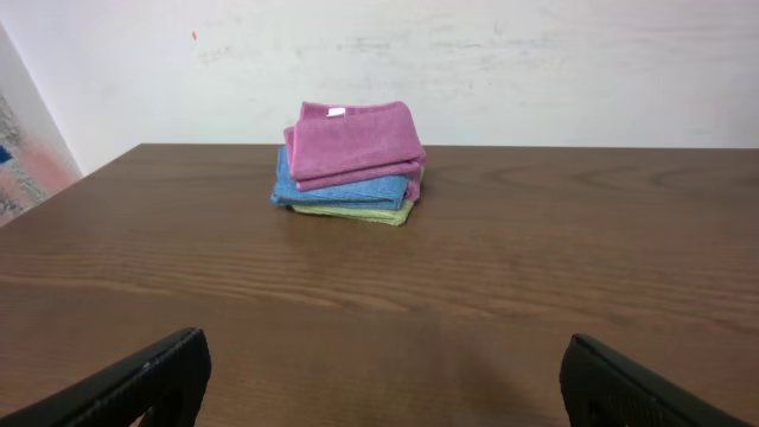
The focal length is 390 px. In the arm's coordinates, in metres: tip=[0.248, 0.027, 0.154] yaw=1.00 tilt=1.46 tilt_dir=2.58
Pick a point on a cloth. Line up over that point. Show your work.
Cloth: at (359, 146)
Where the gripper would land: below the image
Offset right in the image ≈ -0.029 m
Offset up in the image ≈ 0.328 m
Image right, in the arm's axes = (cos(yaw), sin(yaw)) = (cos(1.00), sin(1.00)) = (0.540, 0.841)
Image up, in the arm's axes = (-sin(yaw), cos(yaw)) = (-0.841, 0.540)
Move = offset right × image right + offset up × image up = -0.029 × (0.540, 0.841) + 0.328 × (-0.841, 0.540) = (-0.292, 0.153) m
Goal = tip + move = (0.248, 0.027) + (-0.292, 0.153) = (-0.044, 0.180) m
Length of the move = √((-0.292)² + 0.153²) = 0.330 m
Lined up before moving (within 0.02 m)? 0.330 ≥ 0.02, so no
